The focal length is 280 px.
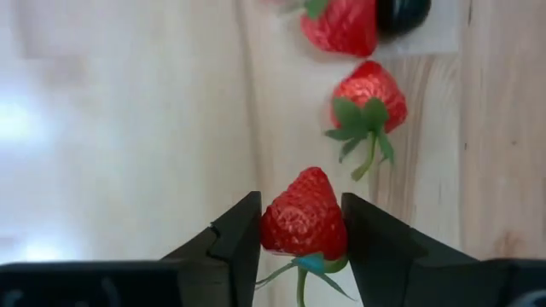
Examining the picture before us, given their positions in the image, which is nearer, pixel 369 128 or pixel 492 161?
pixel 369 128

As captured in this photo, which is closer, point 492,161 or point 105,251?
point 492,161

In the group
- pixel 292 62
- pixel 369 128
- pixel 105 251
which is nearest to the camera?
pixel 369 128

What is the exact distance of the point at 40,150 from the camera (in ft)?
0.493

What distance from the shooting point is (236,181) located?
0.146 m

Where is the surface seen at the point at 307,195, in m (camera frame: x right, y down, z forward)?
(0.011, 0.013, 0.095)

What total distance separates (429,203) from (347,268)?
54 mm

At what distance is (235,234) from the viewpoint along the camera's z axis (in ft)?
0.229

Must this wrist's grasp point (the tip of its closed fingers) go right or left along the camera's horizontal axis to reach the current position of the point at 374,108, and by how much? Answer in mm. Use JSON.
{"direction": "right", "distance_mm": 29}

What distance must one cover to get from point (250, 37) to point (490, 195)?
5.70 inches

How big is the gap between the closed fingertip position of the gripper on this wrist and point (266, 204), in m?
0.040

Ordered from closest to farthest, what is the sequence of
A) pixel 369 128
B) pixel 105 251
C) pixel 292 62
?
pixel 369 128, pixel 292 62, pixel 105 251

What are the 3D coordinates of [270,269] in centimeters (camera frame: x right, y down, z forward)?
(-0.3, 6.2, 15.1)

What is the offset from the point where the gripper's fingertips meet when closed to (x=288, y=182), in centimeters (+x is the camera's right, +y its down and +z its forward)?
(-0.3, -0.5, 3.4)

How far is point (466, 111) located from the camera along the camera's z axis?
0.438ft

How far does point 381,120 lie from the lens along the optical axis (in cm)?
11.2

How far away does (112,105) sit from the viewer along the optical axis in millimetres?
144

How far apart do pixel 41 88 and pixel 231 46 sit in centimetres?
10.5

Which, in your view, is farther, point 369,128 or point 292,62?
point 292,62

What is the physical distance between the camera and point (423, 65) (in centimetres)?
13.2

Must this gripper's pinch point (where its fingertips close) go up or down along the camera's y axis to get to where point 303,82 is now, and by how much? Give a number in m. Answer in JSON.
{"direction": "up", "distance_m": 0.056}

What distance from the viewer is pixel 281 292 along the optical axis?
153 millimetres

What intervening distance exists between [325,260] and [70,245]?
0.499 ft

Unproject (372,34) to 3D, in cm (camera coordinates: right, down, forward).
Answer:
(4.1, -5.2, 11.6)

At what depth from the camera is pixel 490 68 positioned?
130 mm
